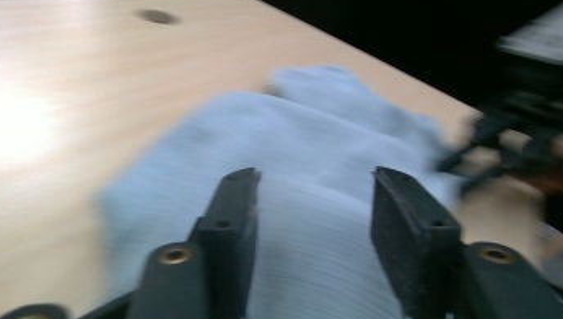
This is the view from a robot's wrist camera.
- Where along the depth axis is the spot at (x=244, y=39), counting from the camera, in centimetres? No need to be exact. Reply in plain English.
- Seen from the camera, the spot at (x=244, y=39) lies at a depth of 51 centimetres.
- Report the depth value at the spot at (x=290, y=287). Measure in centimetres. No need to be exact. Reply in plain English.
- Looking through the camera, the spot at (x=290, y=287) is about 17 centimetres away.
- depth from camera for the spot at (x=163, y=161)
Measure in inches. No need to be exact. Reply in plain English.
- The distance between the lens and the spot at (x=163, y=161) is 10 inches.
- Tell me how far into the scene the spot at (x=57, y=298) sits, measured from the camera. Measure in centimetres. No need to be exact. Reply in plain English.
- Seen from the camera, the spot at (x=57, y=298) lies at a depth of 18 centimetres.
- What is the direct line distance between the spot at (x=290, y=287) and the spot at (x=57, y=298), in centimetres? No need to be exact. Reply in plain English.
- Going straight from the spot at (x=290, y=287) to the spot at (x=57, y=298) covers 12 centimetres.
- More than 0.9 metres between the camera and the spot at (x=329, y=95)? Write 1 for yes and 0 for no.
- 0
